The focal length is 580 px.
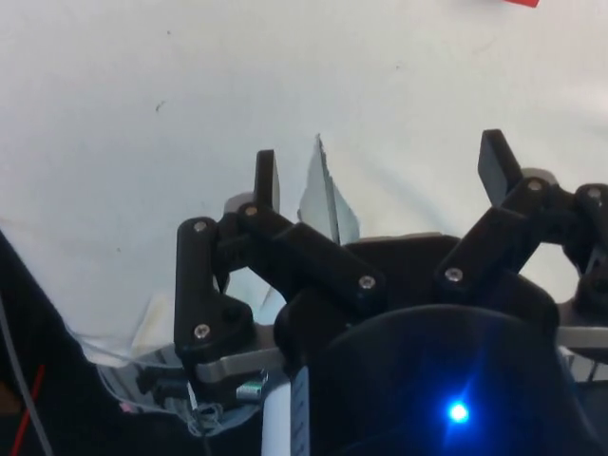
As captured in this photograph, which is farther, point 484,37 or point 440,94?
point 440,94

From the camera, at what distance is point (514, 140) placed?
0.574m

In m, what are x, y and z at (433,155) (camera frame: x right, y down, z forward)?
(0.130, -0.084, 0.587)

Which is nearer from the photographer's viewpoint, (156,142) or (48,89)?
(48,89)

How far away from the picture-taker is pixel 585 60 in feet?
1.692

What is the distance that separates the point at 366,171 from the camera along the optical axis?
1.974 feet

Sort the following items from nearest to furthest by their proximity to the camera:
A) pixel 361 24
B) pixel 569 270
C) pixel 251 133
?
pixel 361 24 < pixel 251 133 < pixel 569 270

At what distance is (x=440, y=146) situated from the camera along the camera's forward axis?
0.580 meters

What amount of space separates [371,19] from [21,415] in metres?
0.949

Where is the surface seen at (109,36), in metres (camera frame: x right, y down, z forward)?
(-0.169, -0.174, 0.502)

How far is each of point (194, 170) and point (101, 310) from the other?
0.926 feet

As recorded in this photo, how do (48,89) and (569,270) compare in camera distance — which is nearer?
(48,89)

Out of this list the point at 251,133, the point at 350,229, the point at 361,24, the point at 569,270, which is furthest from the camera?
the point at 569,270

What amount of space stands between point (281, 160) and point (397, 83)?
0.139m

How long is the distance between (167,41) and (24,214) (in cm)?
28.0

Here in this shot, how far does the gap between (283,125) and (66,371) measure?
0.779 meters

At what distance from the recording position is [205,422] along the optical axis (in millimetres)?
943

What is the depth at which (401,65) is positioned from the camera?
0.519 meters

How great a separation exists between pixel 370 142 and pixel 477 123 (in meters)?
0.104

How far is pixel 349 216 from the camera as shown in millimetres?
642

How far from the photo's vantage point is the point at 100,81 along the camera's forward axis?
532mm

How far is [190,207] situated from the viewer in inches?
25.20

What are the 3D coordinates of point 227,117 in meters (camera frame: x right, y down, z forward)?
(-0.076, -0.117, 0.558)
